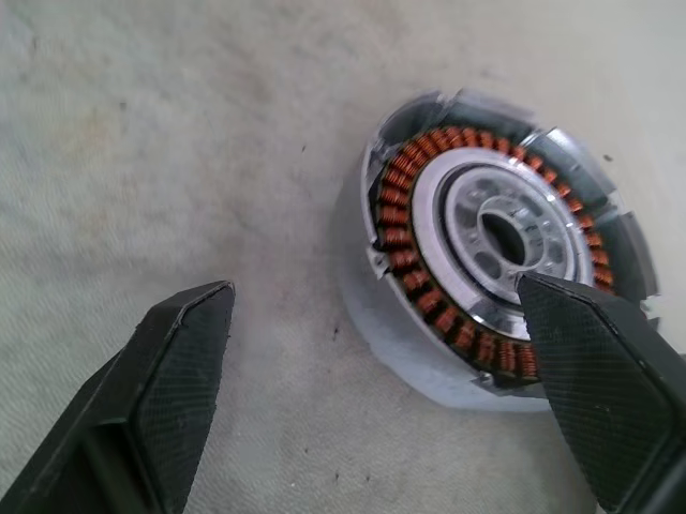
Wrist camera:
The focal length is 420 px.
Operator: I need the actual distance from pixel [38, 73] to pixel [230, 274], not the on-screen one. Measure in cm.
Robot: Around 7.9 cm
Operator: I want to know how far pixel [621, 446] is from the camera. Measure in cm.
Robot: Around 6.5 cm
Operator: what is distance of pixel [324, 277] to the camera
Measure in cm.
Robot: Around 12.5 cm
Operator: Tell me how far into the scene pixel [38, 73] sits, measured from the camera. Measure in cm.
Robot: Around 11.7 cm
Operator: please estimate depth for pixel [47, 24]
Measure in cm.
Robot: Around 12.4 cm
Operator: So how far away from us is pixel [230, 274] in this picture (cm)?
Robot: Around 11.5 cm
Operator: What's the depth of pixel [161, 245] in this frame (cm)?
Robot: Around 11.0 cm
Operator: Depth to pixel [408, 147], please. Measure in cm.
Robot: Around 13.8 cm
